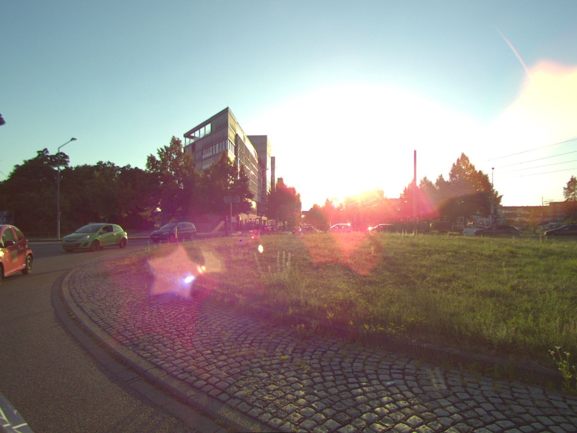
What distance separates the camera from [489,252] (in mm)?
11793

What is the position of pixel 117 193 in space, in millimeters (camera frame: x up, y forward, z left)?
(2679, 42078, 20301)

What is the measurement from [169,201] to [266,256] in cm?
3757

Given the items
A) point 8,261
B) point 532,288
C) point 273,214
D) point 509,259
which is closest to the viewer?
point 532,288

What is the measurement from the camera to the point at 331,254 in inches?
483

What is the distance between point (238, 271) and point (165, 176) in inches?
1596

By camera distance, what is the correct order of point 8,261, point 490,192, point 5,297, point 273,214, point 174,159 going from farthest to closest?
point 273,214
point 490,192
point 174,159
point 8,261
point 5,297

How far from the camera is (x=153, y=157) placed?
157 feet

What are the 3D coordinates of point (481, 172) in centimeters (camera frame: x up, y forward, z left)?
(798, 6790, -3574)

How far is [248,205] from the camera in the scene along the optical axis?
55.9 m

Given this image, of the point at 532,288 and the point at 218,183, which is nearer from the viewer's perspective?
the point at 532,288

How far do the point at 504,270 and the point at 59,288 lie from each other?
32.8 ft

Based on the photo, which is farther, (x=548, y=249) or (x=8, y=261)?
(x=548, y=249)

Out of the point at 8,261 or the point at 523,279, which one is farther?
the point at 8,261

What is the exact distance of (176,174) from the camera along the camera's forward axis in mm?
46663

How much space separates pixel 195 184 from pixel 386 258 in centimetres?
3929

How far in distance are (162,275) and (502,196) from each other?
73.4 m

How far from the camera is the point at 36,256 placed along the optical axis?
1100cm

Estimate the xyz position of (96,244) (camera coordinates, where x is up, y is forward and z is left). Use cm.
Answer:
(-142, 1870, 1015)

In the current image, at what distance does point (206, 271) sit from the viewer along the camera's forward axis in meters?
8.71

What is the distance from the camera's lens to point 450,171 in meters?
71.8

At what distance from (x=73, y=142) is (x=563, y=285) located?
41.6 m

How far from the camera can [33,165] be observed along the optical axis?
201 ft
